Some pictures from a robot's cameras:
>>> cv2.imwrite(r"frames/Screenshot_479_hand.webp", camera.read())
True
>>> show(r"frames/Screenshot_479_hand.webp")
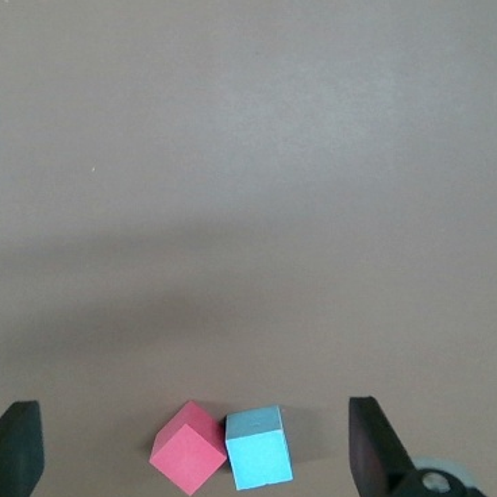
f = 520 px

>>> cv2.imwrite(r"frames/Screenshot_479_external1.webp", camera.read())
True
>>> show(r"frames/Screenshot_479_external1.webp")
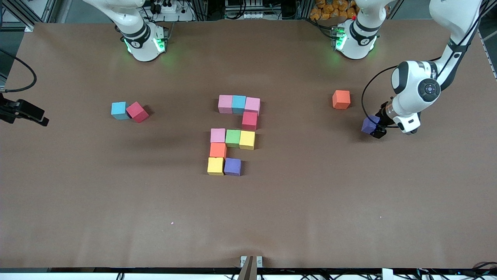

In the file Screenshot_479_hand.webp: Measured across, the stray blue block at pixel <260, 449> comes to 6.5 cm.
